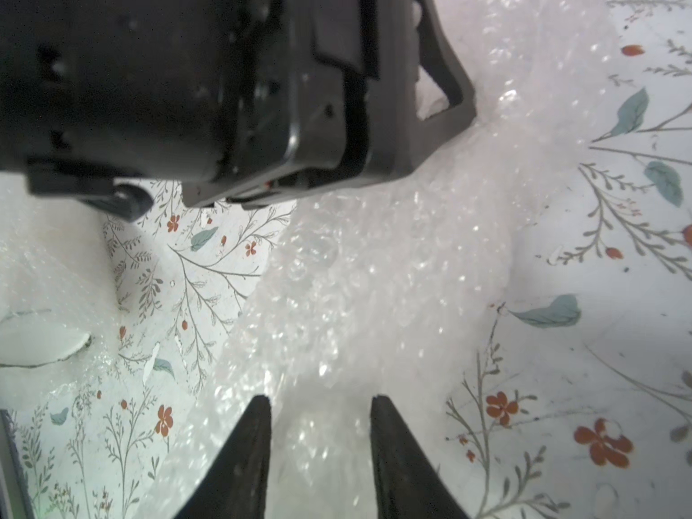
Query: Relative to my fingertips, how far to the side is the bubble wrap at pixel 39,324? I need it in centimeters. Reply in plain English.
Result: Laterally, the bubble wrap at pixel 39,324 lies away from the gripper tips by 21.7 cm to the left.
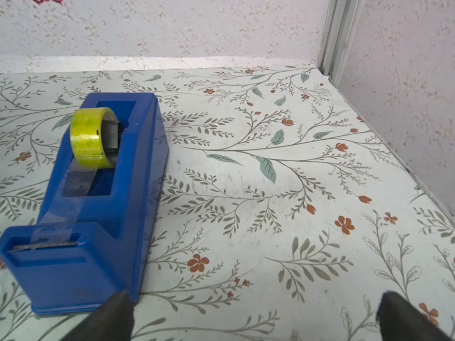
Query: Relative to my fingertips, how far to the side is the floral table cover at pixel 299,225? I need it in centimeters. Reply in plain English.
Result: Laterally, the floral table cover at pixel 299,225 lies away from the gripper tips by 3.5 cm to the right.
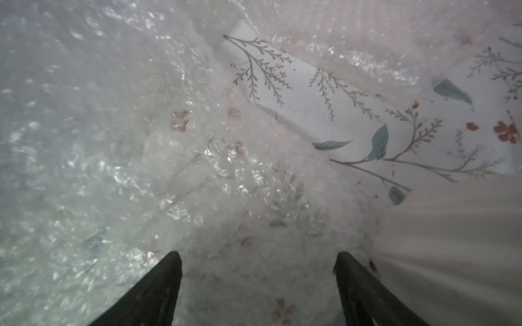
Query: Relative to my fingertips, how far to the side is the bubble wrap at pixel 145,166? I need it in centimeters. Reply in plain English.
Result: Laterally, the bubble wrap at pixel 145,166 lies away from the gripper tips by 7.8 cm to the left.
